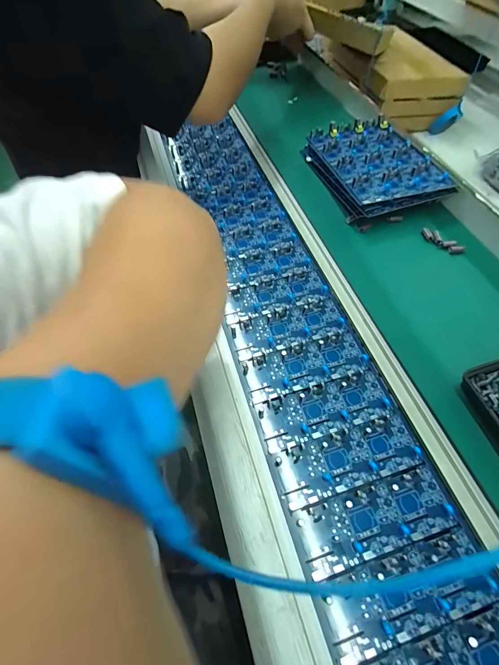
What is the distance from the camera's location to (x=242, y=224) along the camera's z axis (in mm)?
463

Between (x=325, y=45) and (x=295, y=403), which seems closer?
(x=295, y=403)

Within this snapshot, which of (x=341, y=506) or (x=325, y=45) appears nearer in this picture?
(x=341, y=506)

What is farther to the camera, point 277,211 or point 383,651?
point 277,211

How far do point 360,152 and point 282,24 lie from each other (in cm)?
27.3

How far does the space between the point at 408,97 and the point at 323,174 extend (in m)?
0.400

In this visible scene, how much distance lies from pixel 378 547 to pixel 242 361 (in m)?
0.199

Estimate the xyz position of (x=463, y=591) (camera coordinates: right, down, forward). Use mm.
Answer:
(159, 193, 240)

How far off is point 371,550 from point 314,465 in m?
0.074

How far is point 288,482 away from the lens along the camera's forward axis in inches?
11.13

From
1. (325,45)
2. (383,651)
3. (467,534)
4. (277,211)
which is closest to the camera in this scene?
(383,651)

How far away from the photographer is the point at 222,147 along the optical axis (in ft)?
1.861

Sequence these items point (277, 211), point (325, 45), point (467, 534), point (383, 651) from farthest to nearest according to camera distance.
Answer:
1. point (325, 45)
2. point (277, 211)
3. point (467, 534)
4. point (383, 651)

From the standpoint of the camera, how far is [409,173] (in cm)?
42.9

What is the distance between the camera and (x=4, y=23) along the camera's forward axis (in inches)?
18.80

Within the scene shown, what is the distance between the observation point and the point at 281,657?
8.55 inches

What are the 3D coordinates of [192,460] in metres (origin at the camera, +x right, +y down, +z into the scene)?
(-0.072, 0.162, 0.408)

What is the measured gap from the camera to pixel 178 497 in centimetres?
38.3

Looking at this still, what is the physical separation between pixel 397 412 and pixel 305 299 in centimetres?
15.8

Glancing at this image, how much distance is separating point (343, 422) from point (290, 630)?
0.160 meters

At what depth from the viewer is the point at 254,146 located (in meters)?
0.546

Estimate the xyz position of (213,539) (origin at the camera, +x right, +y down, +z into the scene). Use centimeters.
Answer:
(-4.2, 24.2, 37.7)

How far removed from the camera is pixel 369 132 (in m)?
0.503
